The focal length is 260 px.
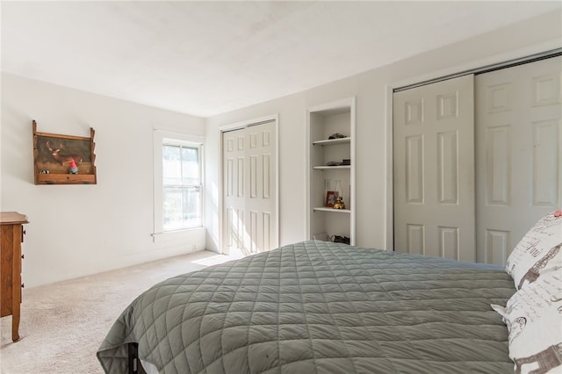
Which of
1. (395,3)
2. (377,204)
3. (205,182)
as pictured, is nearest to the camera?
(395,3)

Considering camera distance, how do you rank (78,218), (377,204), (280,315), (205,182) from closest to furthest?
1. (280,315)
2. (377,204)
3. (78,218)
4. (205,182)

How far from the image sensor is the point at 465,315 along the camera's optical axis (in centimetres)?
108

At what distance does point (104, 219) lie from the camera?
3744mm

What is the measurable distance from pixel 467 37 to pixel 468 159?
104 cm

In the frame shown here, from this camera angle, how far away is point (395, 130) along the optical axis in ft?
9.02

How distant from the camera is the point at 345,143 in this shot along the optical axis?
342 centimetres

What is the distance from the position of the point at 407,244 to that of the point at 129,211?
3820 mm

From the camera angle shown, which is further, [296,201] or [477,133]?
[296,201]

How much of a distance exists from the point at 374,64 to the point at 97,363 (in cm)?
349

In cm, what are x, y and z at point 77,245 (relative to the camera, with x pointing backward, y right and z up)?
(-350, -269, -77)

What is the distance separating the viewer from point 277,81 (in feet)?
10.5

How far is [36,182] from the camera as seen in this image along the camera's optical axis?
3131 mm

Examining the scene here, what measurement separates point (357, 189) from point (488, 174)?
1.18 m

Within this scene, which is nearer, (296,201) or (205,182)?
(296,201)

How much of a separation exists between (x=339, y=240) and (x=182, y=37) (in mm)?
2759

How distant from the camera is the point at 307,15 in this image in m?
1.95

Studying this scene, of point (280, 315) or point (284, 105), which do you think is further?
point (284, 105)

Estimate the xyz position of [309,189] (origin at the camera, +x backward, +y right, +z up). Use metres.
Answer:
(-3.47, 0.37, -0.03)

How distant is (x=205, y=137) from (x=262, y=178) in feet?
5.26

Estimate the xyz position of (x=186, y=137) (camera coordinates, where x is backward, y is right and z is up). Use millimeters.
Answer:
(-4668, -1666, 876)

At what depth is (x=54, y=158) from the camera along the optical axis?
3.28 m

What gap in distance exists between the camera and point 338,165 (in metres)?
3.30
